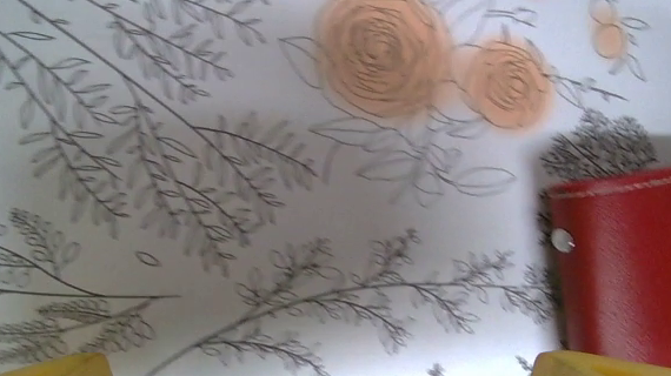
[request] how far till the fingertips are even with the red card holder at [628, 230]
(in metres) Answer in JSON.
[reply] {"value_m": 0.044}
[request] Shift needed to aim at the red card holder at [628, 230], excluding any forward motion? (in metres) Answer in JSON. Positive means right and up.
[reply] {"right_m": 0.083, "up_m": 0.008}
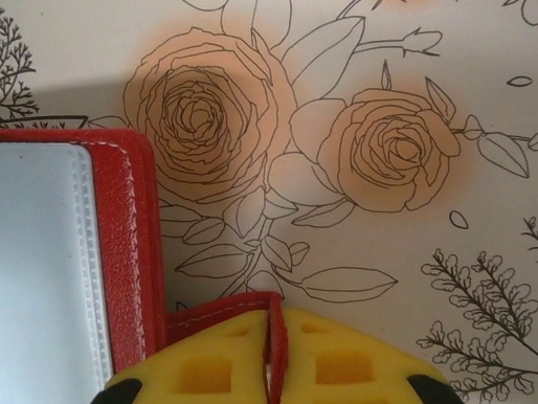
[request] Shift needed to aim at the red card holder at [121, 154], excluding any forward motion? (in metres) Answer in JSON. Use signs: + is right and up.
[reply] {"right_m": -0.027, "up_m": 0.044}
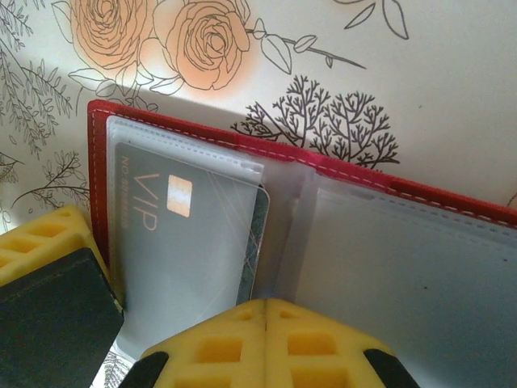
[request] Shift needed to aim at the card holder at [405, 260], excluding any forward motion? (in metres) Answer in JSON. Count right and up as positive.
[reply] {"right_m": 0.034, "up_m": 0.025}
